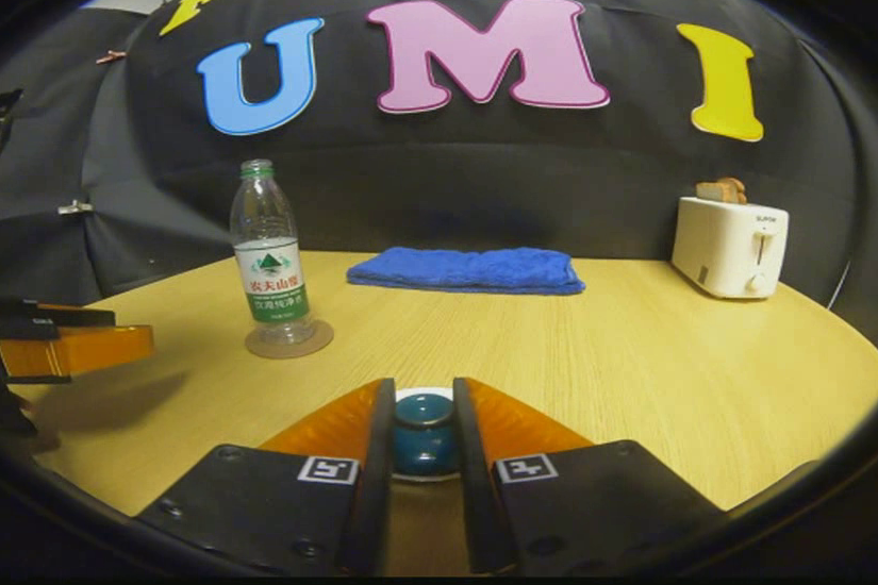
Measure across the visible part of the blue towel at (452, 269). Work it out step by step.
Physical size ≈ 34.3 cm
Endpoints: (352, 267), (574, 272)
Apparent size = √((574 - 352)² + (272 - 267)²) = 222 px
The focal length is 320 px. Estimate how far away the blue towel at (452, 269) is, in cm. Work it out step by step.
Distance = focal length × physical size / apparent size = 320 × 34.3 / 222 = 49.4 cm
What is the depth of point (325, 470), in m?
0.064
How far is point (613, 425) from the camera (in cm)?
16.6
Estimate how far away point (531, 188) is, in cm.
50.7
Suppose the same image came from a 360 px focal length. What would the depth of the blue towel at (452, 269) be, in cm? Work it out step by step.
Distance = focal length × physical size / apparent size = 360 × 34.3 / 222 = 55.6 cm
